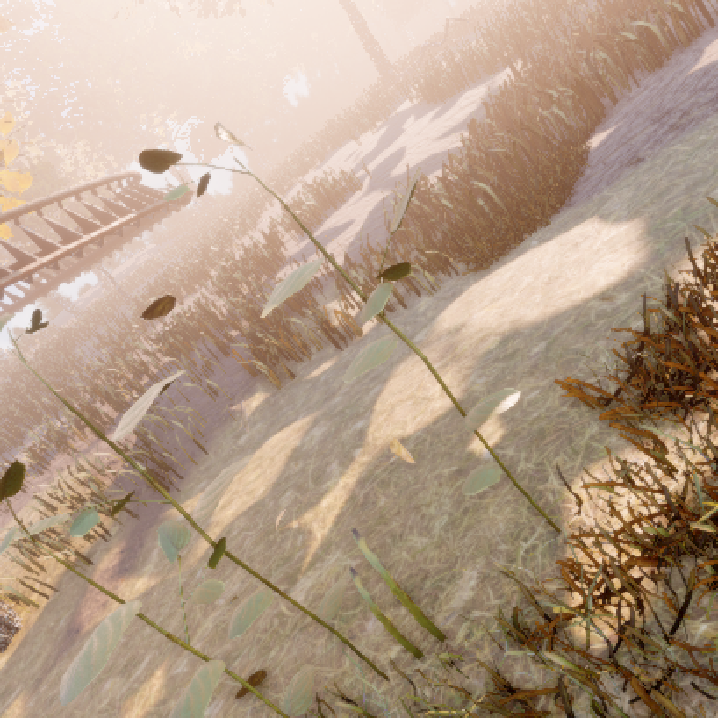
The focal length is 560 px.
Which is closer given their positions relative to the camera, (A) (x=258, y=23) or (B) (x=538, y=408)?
(B) (x=538, y=408)

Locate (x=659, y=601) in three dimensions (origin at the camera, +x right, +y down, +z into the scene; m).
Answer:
(1.52, 1.23, 2.78)

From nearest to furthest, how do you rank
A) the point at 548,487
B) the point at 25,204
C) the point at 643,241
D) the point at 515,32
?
the point at 548,487, the point at 643,241, the point at 25,204, the point at 515,32

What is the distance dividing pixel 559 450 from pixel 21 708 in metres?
9.87

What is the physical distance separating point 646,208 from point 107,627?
705 centimetres

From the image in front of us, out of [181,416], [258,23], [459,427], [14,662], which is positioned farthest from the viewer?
[258,23]

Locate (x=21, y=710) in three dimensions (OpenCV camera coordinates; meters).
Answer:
(-5.57, 5.82, 8.76)

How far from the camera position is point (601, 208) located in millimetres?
8011

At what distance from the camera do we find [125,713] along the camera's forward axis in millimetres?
5973

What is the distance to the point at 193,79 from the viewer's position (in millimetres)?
64820

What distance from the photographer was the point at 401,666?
3.63 meters

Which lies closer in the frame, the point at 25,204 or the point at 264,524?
the point at 264,524

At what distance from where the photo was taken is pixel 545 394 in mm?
5105

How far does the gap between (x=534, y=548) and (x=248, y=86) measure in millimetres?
69931

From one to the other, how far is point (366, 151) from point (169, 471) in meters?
20.2

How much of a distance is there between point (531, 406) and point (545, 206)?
5.88 meters

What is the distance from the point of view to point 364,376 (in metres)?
9.79

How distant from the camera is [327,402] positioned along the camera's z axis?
33.3ft

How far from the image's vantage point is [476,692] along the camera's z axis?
3071 mm

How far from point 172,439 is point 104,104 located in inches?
2181

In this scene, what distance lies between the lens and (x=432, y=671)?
341cm

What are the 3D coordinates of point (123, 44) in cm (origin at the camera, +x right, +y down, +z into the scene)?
(-2354, -3109, 5830)

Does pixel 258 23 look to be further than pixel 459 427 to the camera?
Yes
